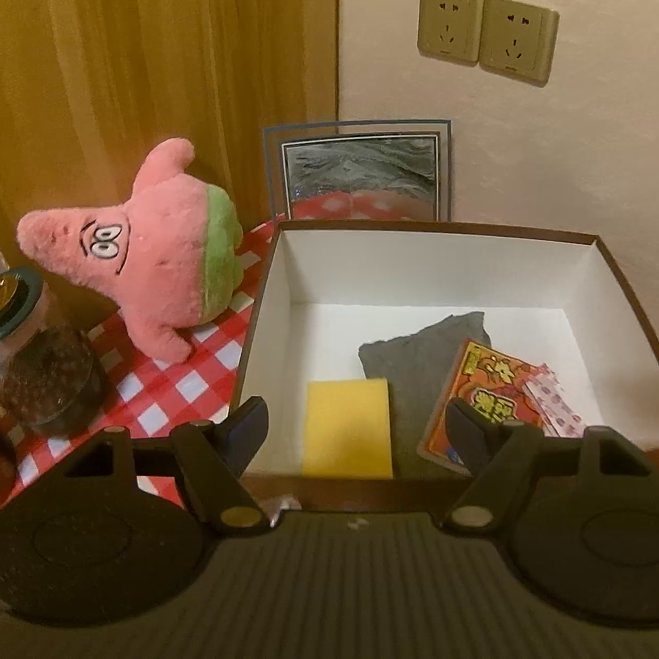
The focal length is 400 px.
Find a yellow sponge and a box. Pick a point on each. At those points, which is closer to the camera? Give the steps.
Yellow sponge: pixel (346, 421), depth ≈ 30.9 cm
Box: pixel (341, 286), depth ≈ 42.3 cm
Comparison: 30.9 < 42.3
Answer: yellow sponge
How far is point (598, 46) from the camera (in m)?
0.264
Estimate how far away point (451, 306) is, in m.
0.441
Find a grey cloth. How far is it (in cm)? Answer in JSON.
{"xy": [417, 362], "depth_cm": 37.6}
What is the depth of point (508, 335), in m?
0.416
